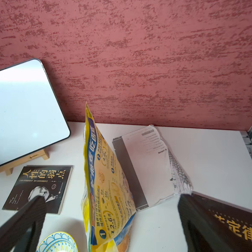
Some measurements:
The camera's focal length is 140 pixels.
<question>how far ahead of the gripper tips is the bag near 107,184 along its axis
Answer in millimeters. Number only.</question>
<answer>149</answer>
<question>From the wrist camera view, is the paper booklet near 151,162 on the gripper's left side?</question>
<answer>No</answer>
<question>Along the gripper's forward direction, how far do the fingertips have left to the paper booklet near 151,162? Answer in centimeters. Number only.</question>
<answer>31.7</answer>
